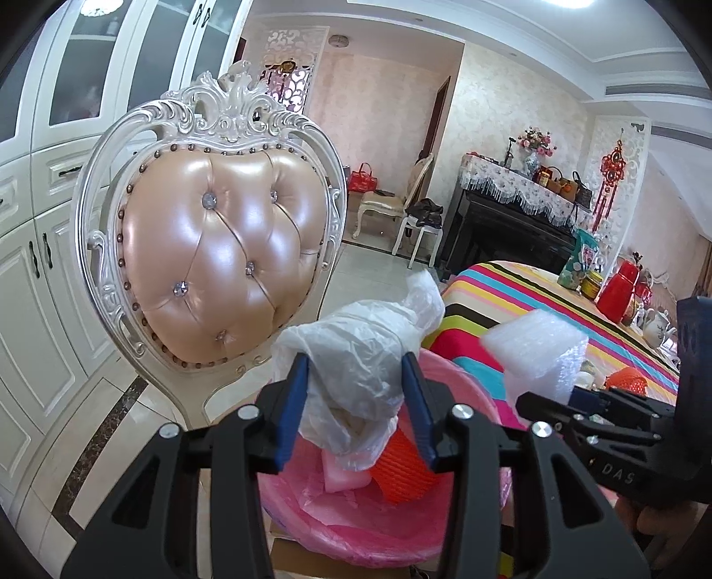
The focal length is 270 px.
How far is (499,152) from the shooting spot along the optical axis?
7.447 feet

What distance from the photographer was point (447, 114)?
7.381 ft

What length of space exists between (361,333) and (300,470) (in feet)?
0.86

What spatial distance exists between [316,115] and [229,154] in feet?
13.12

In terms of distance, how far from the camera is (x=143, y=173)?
0.824ft

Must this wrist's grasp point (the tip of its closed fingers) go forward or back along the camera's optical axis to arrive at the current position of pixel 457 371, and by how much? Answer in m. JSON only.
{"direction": "forward", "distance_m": 0.154}

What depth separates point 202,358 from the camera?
423mm

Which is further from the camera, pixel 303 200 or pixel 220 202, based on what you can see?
pixel 303 200

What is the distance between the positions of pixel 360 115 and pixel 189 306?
4071 millimetres

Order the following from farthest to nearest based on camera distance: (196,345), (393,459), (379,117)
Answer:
(379,117) > (196,345) > (393,459)

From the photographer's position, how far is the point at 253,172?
0.39 m

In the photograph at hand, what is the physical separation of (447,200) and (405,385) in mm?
2831

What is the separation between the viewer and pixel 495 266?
0.79 meters

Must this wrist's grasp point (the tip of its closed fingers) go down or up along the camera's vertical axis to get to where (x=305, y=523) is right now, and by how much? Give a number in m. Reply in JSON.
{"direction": "down", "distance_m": 0.121}

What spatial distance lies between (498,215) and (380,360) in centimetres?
253.3

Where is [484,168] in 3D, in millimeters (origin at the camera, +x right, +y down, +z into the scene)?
(1174, -1129, 2106)

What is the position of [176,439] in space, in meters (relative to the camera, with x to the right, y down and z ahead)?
(-0.052, 0.042, 0.059)

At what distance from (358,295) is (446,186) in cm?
152.3

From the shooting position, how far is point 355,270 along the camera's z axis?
232.8cm

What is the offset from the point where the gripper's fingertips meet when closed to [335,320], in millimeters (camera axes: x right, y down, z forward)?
(-9, -22, -4)

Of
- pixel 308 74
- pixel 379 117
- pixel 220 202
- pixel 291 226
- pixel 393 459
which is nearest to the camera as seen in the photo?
pixel 393 459

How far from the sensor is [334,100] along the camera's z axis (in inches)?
132.45

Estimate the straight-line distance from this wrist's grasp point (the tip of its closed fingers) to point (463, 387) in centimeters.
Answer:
20.3

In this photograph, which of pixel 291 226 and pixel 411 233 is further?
pixel 411 233

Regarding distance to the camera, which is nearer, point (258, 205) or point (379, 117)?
point (258, 205)

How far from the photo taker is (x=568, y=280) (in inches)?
32.29

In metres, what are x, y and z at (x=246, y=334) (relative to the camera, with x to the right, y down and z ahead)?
(-0.205, 0.078, 0.487)
